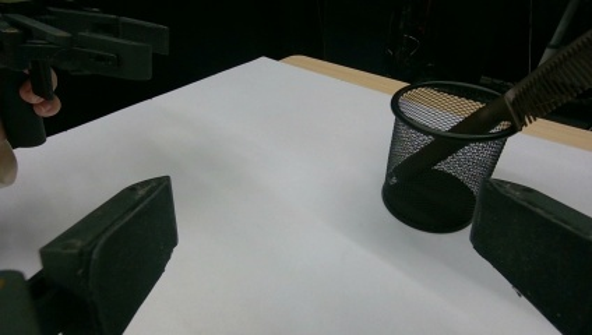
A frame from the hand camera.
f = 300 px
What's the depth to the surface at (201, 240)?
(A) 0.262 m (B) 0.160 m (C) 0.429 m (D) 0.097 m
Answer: A
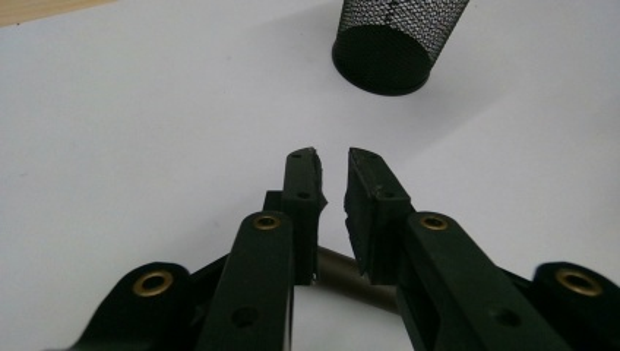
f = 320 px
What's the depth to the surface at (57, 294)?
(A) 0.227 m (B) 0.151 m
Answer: B
